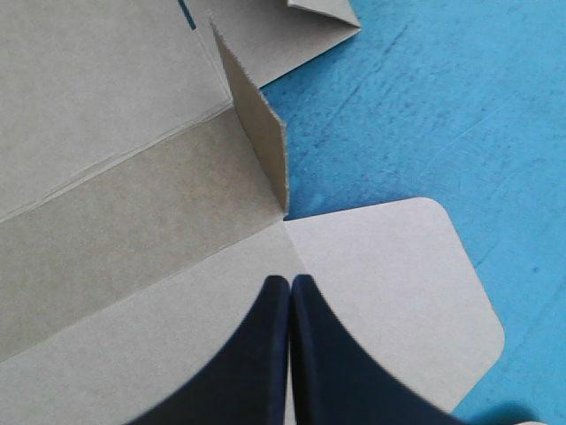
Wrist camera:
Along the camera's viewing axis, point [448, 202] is 30.7 centimeters out.
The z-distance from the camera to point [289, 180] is 31.2 centimeters.
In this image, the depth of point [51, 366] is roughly 30.1 centimeters.
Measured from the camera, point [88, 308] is 30.2 centimeters away.
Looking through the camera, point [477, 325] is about 30.0 centimeters away.
